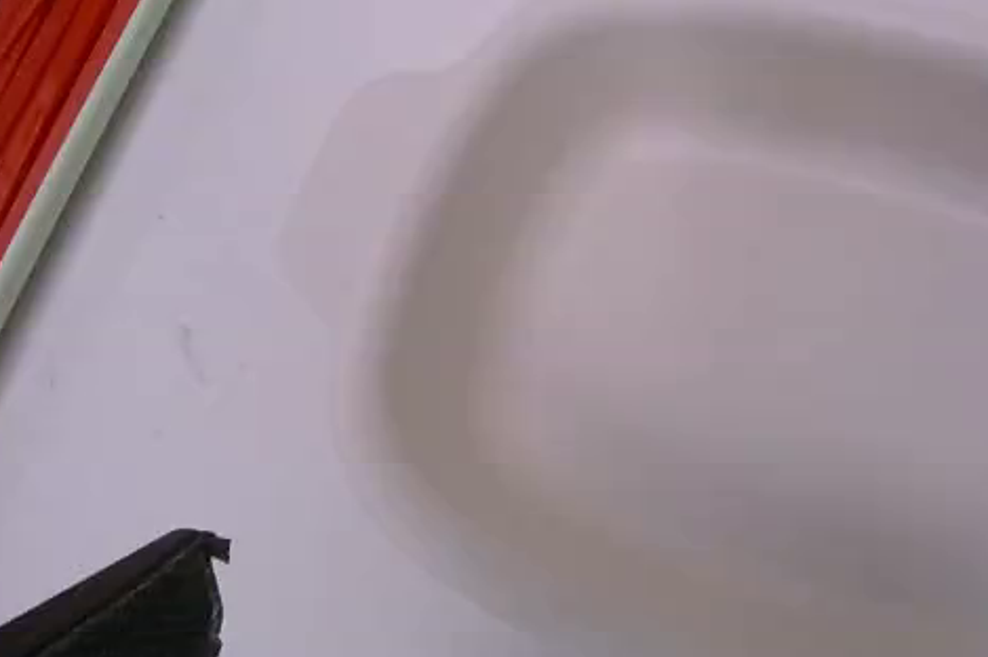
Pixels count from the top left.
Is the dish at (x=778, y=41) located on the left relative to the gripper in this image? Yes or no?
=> no
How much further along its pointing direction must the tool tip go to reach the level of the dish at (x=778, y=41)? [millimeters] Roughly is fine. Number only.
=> 125
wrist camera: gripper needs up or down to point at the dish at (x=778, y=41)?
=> up
